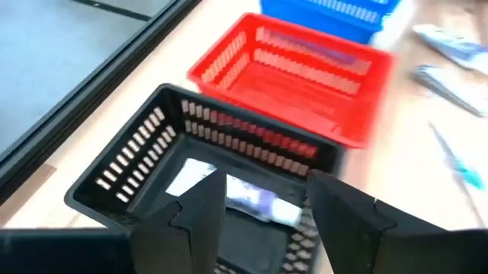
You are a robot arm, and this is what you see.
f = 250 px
What lateral offset do the fingertips have to make up to be aligned with the black basket at (145, 160)? Measure in centimetres. Roughly is fine. left by 9
In the approach direction, what's the distance between the fingertips and the black basket at (145, 160)? Measure in centimetres. Roughly is fine. 9
